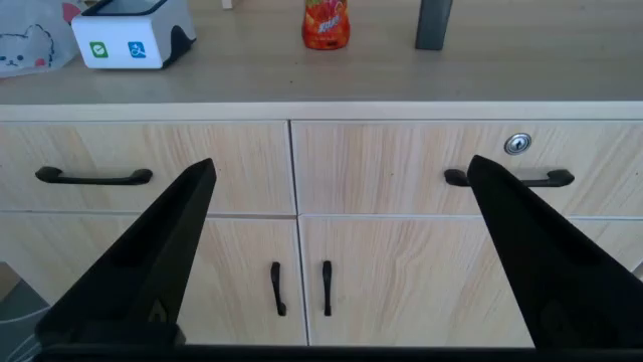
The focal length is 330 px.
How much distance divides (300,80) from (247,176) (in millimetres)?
119

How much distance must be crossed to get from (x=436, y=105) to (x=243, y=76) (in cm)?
20.2

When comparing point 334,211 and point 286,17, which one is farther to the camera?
point 286,17

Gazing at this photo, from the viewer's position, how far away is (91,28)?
13.90 inches

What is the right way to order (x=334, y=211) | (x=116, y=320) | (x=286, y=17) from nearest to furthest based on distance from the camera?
1. (x=116, y=320)
2. (x=334, y=211)
3. (x=286, y=17)

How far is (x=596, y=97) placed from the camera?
1.010 feet

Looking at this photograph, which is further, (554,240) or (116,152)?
(116,152)

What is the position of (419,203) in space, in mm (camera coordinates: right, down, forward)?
(118, 29, 395)

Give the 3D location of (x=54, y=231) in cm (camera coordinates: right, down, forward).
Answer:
(-36.6, 7.2, 44.9)

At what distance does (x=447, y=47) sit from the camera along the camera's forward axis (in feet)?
1.345

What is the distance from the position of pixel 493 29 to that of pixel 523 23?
0.207 ft

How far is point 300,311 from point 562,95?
489mm

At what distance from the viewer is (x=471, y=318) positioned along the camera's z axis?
589mm

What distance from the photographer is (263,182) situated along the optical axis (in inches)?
14.62

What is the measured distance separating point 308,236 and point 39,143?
317mm

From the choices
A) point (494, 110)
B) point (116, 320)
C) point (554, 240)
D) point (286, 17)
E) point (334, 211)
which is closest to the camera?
point (116, 320)

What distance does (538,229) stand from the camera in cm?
8.6

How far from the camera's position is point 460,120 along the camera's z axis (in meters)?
0.315

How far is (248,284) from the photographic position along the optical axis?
1.715 ft

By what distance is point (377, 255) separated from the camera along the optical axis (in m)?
0.467

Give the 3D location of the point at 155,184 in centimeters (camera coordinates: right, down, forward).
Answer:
(-19.2, 0.6, 38.0)

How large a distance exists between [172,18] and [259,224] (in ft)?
0.894
